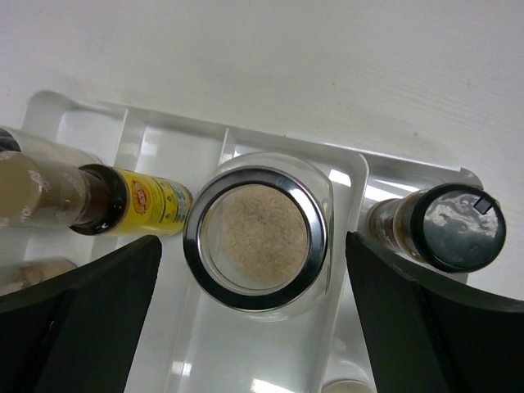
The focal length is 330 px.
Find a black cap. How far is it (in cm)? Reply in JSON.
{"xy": [457, 220], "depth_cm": 14.3}
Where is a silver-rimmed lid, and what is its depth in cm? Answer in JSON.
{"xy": [241, 298], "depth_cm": 13.8}
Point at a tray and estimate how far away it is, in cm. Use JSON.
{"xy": [199, 347], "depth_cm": 25.2}
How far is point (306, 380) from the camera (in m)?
0.243
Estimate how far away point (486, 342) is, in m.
0.055
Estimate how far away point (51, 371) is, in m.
0.075
